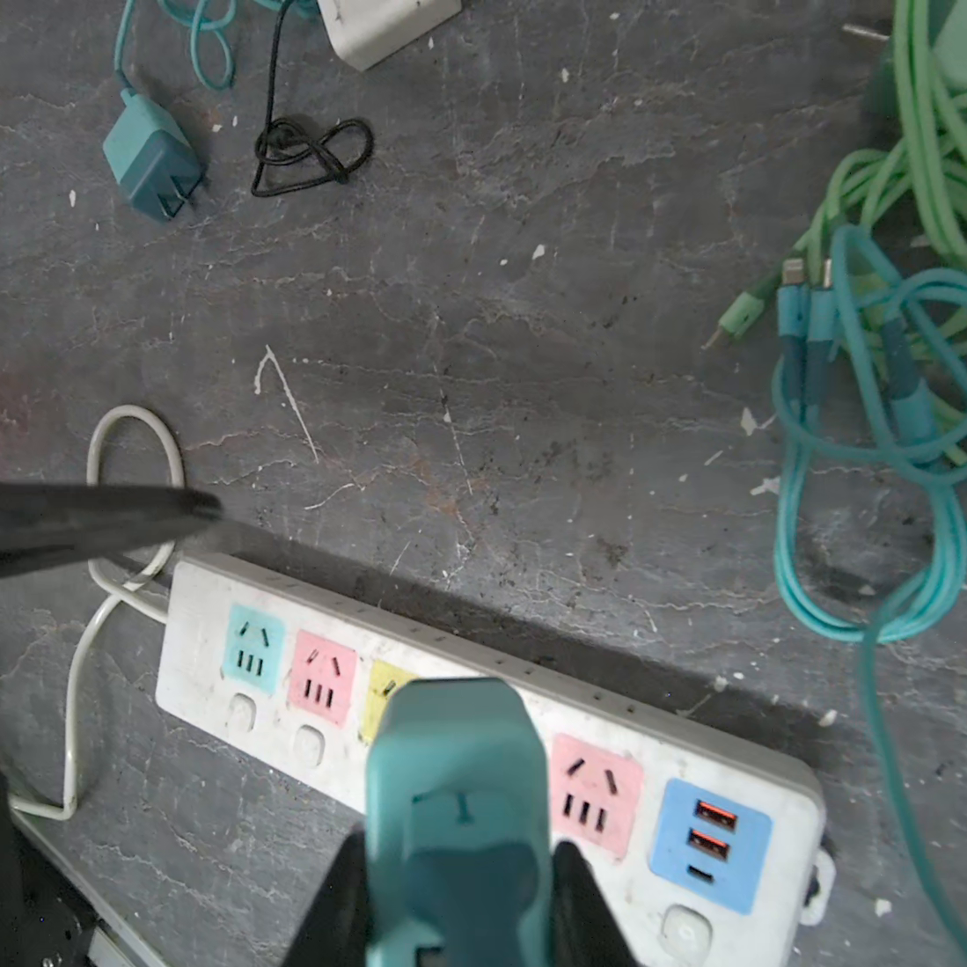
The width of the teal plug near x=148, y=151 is 45 millimetres.
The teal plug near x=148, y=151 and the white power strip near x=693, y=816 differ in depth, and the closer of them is the white power strip.
